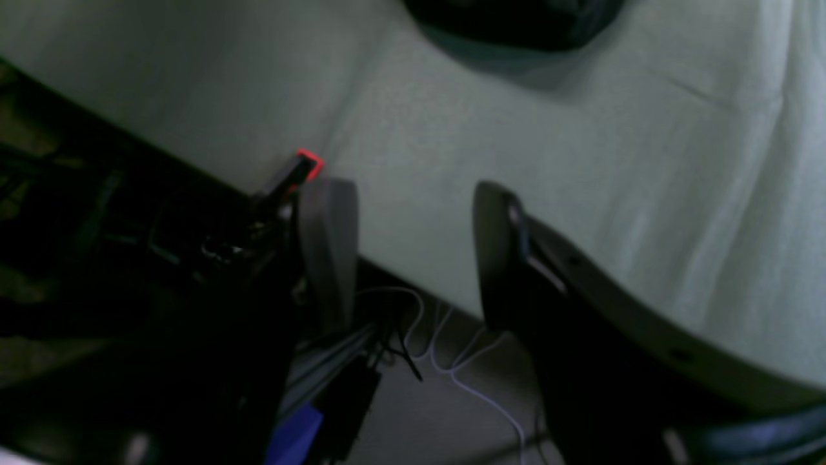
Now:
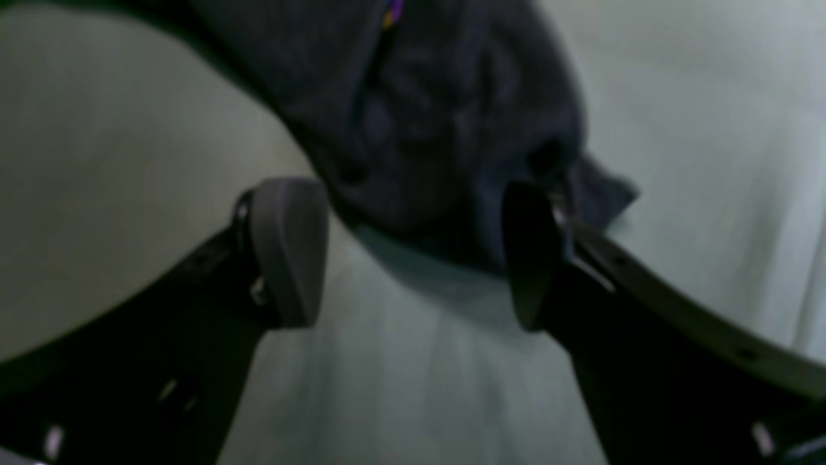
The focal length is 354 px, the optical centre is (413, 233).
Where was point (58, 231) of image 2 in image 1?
[244, 63]
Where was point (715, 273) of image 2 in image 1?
[734, 35]
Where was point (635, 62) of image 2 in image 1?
out of view
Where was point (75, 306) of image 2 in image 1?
[265, 106]
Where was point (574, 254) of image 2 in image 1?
on the gripper
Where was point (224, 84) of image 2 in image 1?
out of view
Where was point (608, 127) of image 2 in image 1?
out of view
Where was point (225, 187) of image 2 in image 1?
[346, 21]
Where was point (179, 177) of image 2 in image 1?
[314, 18]
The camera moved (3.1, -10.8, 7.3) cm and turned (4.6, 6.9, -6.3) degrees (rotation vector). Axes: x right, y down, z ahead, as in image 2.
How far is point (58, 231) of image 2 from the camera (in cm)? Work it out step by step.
Match in image 1: (244, 63)
Lens distortion: small
Without the rotation = (244, 63) rotated by (-4.6, -6.9, 6.3) degrees = (215, 67)
Shift in y = 67 - 231 = -164 px
Pixels from centre = 67 - 233 = -166 px
Depth = (focal length * move down - pixels from centre * move ahead) / shift = (354 * (-10.8) - (-166) * 7.3) / (-164) = (-3823.2 - (-1211.8)) / (-164) = -2611.4 / (-164) = 15.9 cm
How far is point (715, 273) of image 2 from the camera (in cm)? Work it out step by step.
Match in image 1: (734, 35)
Lens distortion: small
Without the rotation = (734, 35) rotated by (-4.6, -6.9, 6.3) degrees = (670, 116)
Shift in y = 116 - 273 = -157 px
Pixels from centre = 116 - 233 = -117 px
Depth = (focal length * move down - pixels from centre * move ahead) / shift = (354 * (-10.8) - (-117) * 7.3) / (-157) = (-3823.2 - (-854.1)) / (-157) = -2969.1 / (-157) = 18.9 cm
